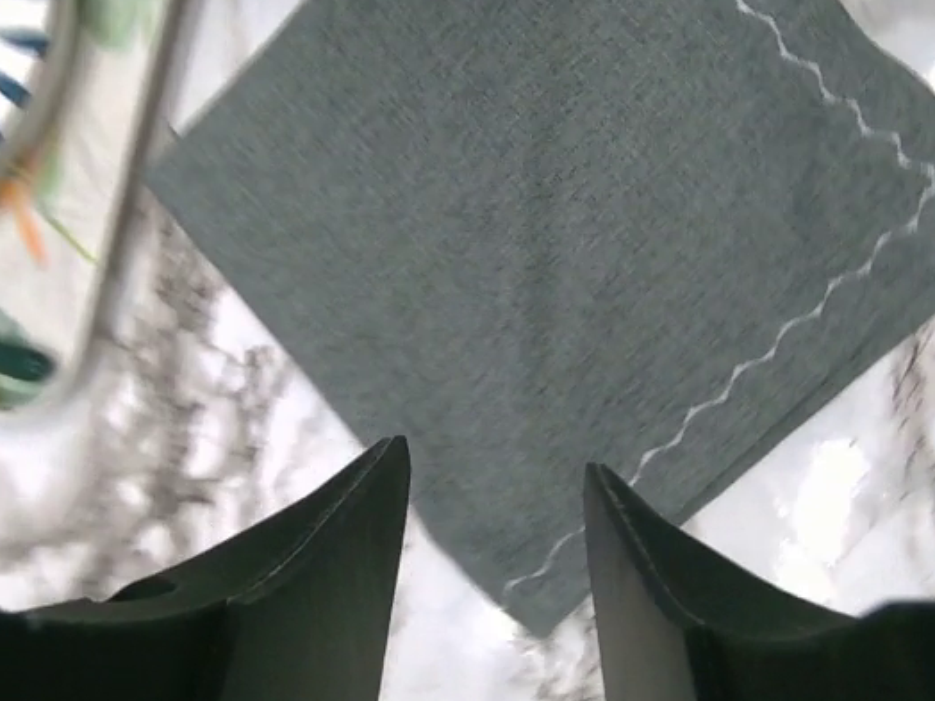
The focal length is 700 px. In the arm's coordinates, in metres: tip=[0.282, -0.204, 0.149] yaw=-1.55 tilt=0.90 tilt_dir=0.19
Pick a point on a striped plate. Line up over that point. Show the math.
Striped plate: at (6, 4)
Where the gripper would land: (567, 441)
Offset right in the picture ≈ -0.240 m
Offset up in the picture ≈ 0.187 m
Picture right, in the arm's axes = (cos(yaw), sin(yaw)) = (cos(-1.55), sin(-1.55)) = (0.021, -1.000)
Picture up, in the arm's axes = (-sin(yaw), cos(yaw)) = (1.000, 0.021)
Move = offset right · picture right + offset up · picture up = -0.240 · (0.021, -1.000) + 0.187 · (1.000, 0.021) = (0.182, 0.244) m
New position = tip + move = (0.282, -0.204) + (0.182, 0.244) = (0.464, 0.040) m
Distance to move = √(0.182² + 0.244²) = 0.304 m
Already lined up (within 0.02 m)? 0.304 ≥ 0.02, so no
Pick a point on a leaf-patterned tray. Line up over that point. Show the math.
Leaf-patterned tray: at (25, 248)
Where the gripper would land: (567, 441)
Offset right in the picture ≈ -0.248 m
Offset up in the picture ≈ 0.085 m
Picture right, in the arm's axes = (cos(yaw), sin(yaw)) = (cos(-1.55), sin(-1.55)) = (0.021, -1.000)
Picture up, in the arm's axes = (-sin(yaw), cos(yaw)) = (1.000, 0.021)
Move = offset right · picture right + offset up · picture up = -0.248 · (0.021, -1.000) + 0.085 · (1.000, 0.021) = (0.080, 0.250) m
New position = tip + move = (0.282, -0.204) + (0.080, 0.250) = (0.362, 0.046) m
Distance to move = √(0.080² + 0.250²) = 0.262 m
Already lined up (within 0.02 m)? 0.262 ≥ 0.02, so no
